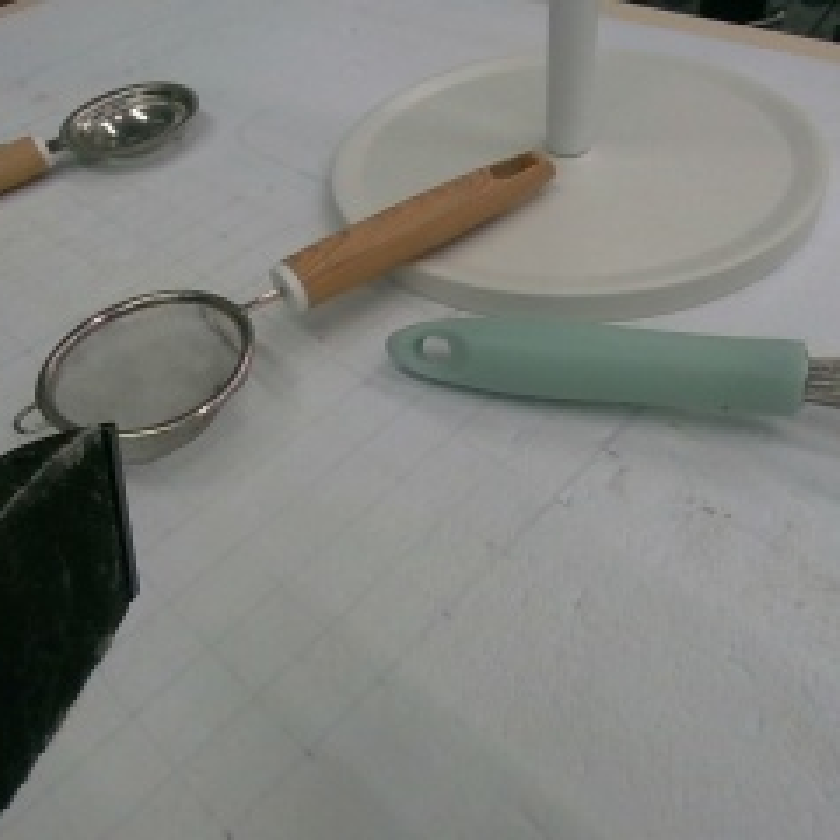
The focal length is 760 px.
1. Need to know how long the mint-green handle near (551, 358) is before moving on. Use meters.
around 0.12 m
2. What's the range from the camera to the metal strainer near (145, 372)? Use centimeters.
around 27 cm
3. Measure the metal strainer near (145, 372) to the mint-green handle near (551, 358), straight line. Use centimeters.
around 14 cm
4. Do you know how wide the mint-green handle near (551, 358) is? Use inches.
around 1 in
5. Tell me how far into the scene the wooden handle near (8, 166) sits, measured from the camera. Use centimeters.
around 37 cm
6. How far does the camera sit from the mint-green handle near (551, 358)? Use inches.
around 9 in
